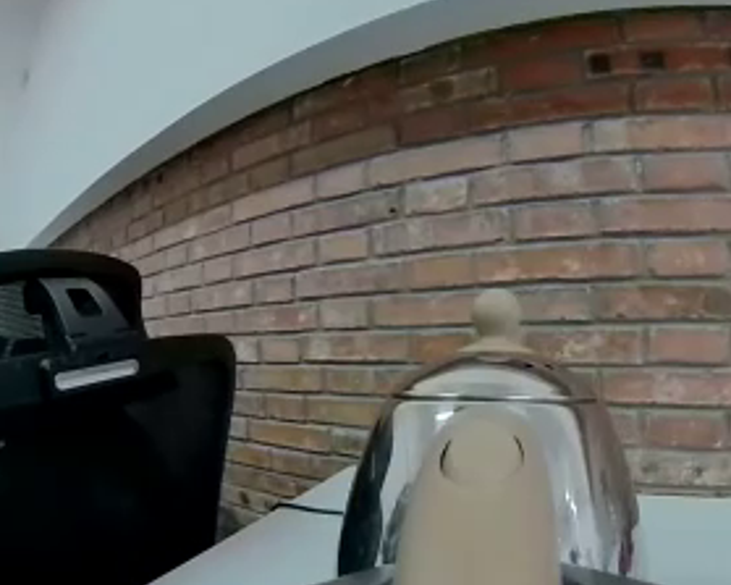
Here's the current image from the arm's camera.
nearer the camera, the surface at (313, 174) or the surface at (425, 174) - The surface at (425, 174)
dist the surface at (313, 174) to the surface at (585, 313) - 55 centimetres
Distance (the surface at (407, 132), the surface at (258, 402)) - 62 centimetres
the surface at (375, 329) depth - 69 centimetres
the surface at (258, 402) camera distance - 87 centimetres
